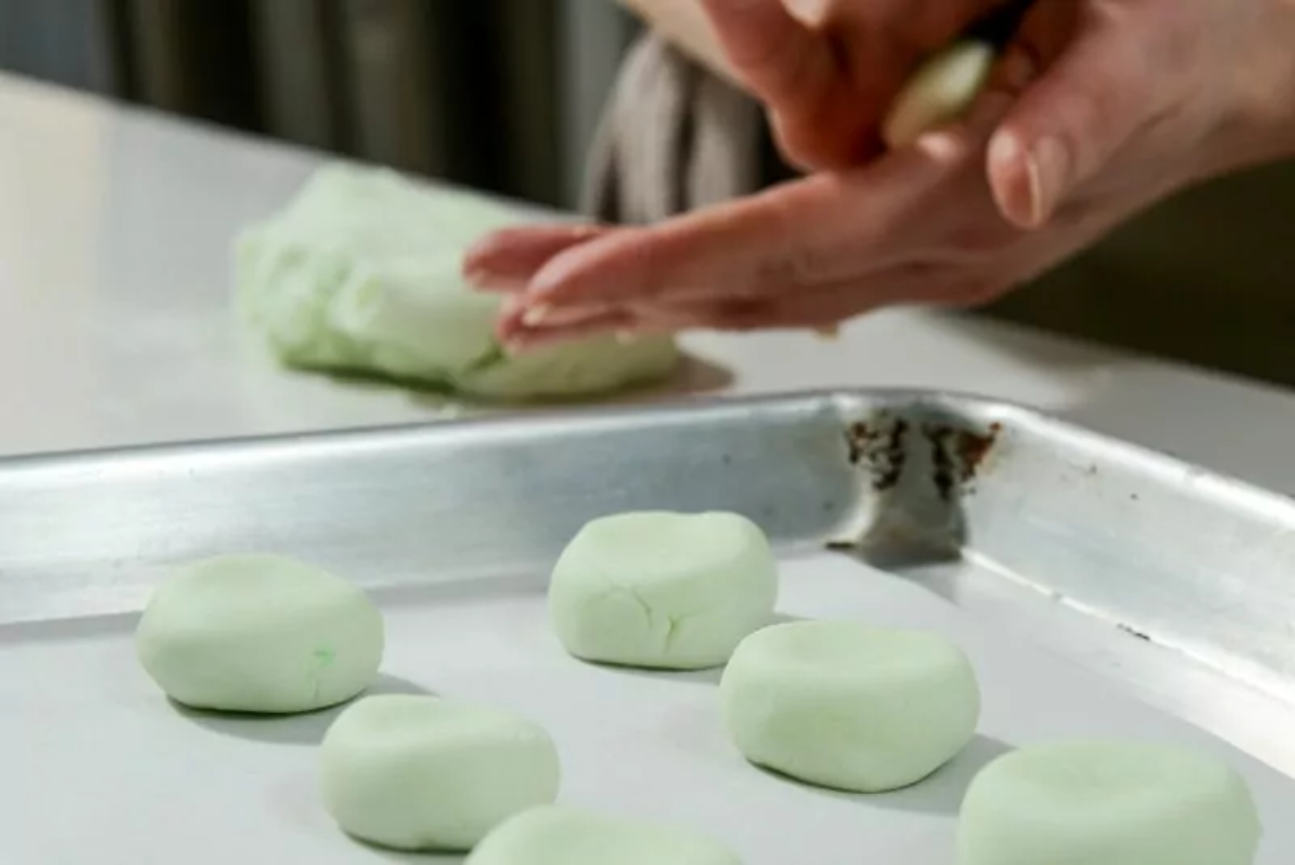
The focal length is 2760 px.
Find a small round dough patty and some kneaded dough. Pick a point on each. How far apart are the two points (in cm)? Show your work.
Small round dough patty: at (850, 702), depth ≈ 54.5 cm
Kneaded dough: at (407, 295), depth ≈ 74.4 cm
Offset in the image plane ≈ 13.8 cm
Depth offset = 74.4 − 54.5 = 19.9 cm
Straight-line distance = √(offset in the image plane² + depth offset²) = √(13.8² + 19.9²) = 24.2 cm
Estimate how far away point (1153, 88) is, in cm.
72.2
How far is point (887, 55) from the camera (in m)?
0.75
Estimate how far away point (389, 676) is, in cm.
58.7
